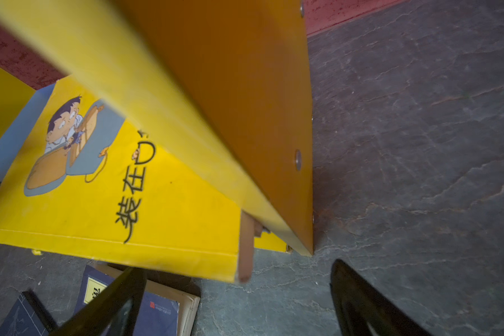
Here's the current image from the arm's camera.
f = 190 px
Cutting a taut straight cable from the camera to each object, which object, the navy book at pixel (158, 311) or the yellow book at pixel (98, 195), gets the shorter cable?
the yellow book
Suppose a fan blew on the yellow book at pixel (98, 195) from the side that faces the centre of the picture. Which way would it get pushed, left or right?
left
If the gripper moved left, as seen from its wrist camera, would that carry it toward the yellow book at pixel (98, 195)?
yes
With only the camera's flash as light, would the navy book at pixel (158, 311) receive more flash light than the yellow book at pixel (98, 195)?
no
